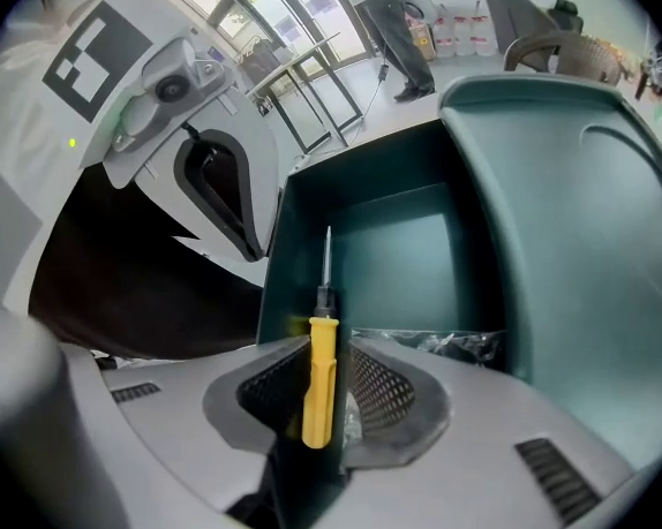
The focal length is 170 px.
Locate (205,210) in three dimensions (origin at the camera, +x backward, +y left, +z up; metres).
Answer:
(-0.095, 0.081, 0.034)

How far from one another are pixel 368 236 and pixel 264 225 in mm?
88

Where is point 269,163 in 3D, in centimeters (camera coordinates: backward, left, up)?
(-9.6, 3.9, 6.4)

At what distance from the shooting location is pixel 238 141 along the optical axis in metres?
0.082

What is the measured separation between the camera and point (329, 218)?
0.568 ft

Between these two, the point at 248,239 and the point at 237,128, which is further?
the point at 248,239

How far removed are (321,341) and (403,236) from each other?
10.3cm

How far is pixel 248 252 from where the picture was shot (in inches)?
4.66

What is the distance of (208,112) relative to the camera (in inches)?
2.58

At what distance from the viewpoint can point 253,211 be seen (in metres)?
0.106

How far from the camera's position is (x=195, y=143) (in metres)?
0.074

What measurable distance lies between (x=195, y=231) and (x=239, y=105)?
0.085 metres

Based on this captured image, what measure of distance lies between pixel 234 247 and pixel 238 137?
2.82 inches

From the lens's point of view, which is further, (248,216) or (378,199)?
(378,199)

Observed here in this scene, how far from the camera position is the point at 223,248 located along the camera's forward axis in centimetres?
11.0

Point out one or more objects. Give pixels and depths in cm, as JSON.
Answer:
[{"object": "teal box", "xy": [408, 251], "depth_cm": 13.3}, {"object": "screwdriver", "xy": [322, 390], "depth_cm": 10.1}]

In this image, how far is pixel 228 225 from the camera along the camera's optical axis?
0.106 meters

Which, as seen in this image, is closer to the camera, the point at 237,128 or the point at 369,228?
the point at 237,128
